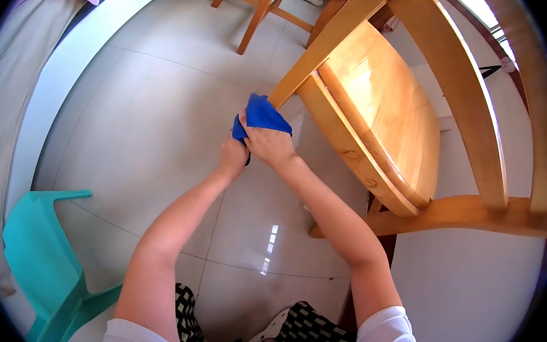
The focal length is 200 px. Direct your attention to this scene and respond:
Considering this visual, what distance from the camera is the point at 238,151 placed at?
0.422m

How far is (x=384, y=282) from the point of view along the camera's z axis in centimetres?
23.0

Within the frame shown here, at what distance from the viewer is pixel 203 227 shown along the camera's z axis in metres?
0.540

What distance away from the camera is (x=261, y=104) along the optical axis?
1.069 ft

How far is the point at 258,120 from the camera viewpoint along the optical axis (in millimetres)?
333

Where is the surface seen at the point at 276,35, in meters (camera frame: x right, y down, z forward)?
(0.020, -0.649, 0.781)

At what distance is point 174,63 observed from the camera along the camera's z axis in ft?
1.913

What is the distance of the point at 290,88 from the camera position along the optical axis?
0.918ft

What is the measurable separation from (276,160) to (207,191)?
144 mm

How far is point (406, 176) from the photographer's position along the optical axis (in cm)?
28.9

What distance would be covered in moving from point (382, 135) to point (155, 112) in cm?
62.6

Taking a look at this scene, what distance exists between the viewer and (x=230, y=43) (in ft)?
2.319

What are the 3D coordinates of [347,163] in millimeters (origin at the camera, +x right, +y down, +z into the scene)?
(126, -12, 316)

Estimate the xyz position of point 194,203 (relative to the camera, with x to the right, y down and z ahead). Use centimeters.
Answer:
(-13.7, 5.7, 31.8)
